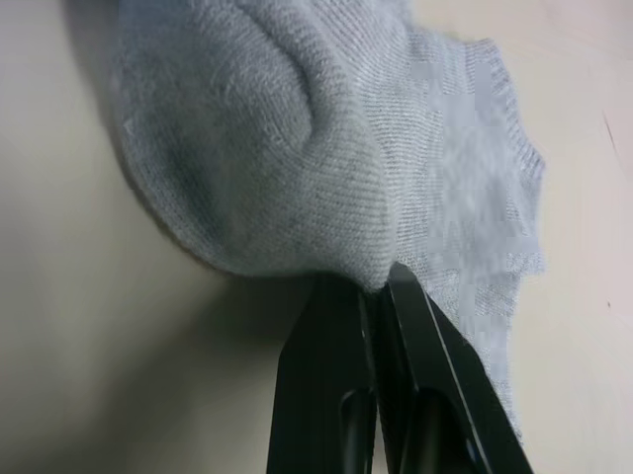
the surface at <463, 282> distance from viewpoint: 12 cm
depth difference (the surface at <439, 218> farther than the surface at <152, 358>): 4 cm
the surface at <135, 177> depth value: 7 cm
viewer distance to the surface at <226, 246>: 7 cm
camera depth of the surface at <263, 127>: 7 cm
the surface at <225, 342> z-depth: 8 cm
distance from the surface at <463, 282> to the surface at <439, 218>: 2 cm
